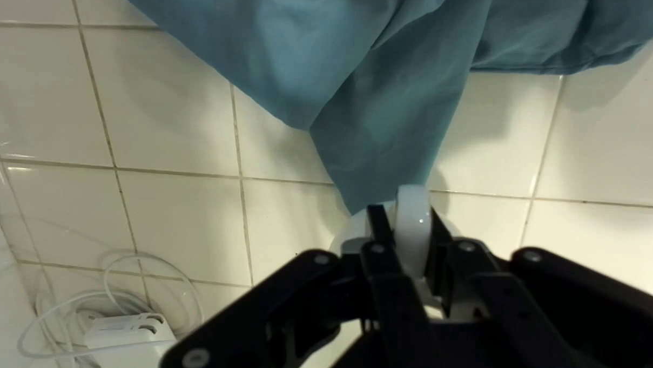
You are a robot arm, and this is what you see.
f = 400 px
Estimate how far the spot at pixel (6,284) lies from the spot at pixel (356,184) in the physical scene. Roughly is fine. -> It's about 37 centimeters.
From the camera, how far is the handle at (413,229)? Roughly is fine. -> Maybe 14 centimeters.
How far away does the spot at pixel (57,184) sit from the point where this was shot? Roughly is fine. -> Maybe 36 centimeters.
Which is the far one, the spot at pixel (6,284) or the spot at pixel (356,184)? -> Farther: the spot at pixel (6,284)
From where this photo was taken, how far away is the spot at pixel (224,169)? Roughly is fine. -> About 32 centimeters.
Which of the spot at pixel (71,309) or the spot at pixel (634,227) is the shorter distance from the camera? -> It's the spot at pixel (634,227).
